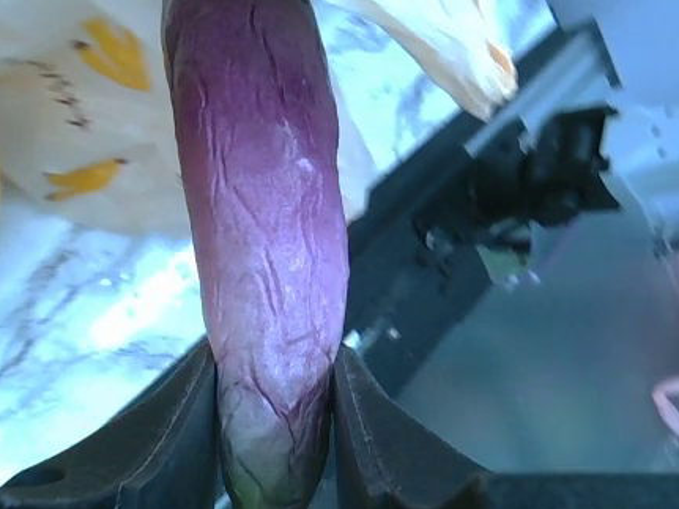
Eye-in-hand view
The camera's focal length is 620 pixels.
[request] Depth reading at the surface at [323, 333]?
[reply] About 12.0 cm.
[request] Depth reading at the surface at [202, 254]?
[reply] About 11.9 cm.
[request] Depth reading at the surface at [218, 163]?
[reply] About 11.7 cm.
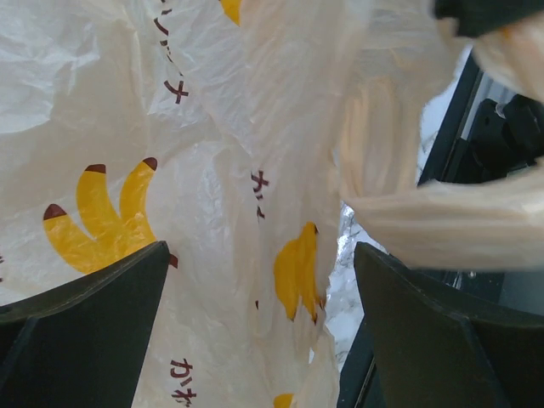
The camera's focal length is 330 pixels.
[request] Depth reading at the surface at [93, 280]?
[reply] About 9.8 cm.
[request] Depth reading at the surface at [507, 316]?
[reply] About 6.8 cm.
[request] Depth reading at the surface at [490, 117]?
[reply] About 51.0 cm.
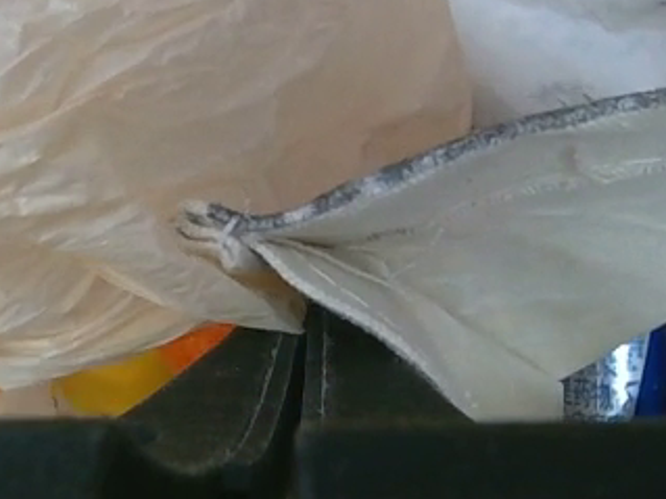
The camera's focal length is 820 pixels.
[request] Depth reading at the surface at [287, 393]?
[reply] About 8.9 cm.
[request] Depth reading at the surface at [470, 42]?
[reply] About 37.5 cm.
[request] Depth reading at the surface at [664, 65]?
[reply] About 36.2 cm.
